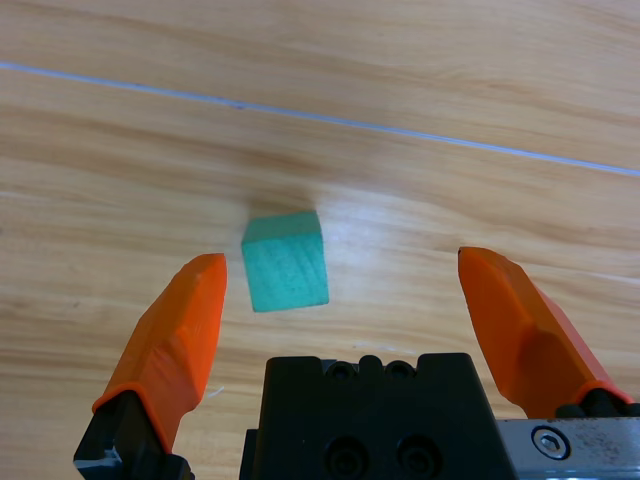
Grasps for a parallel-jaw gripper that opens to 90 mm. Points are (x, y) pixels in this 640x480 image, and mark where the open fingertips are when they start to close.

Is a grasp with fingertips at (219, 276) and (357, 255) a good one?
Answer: Yes

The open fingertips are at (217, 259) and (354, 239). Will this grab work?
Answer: Yes

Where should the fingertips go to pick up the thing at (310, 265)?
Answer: [[232, 259], [340, 245]]

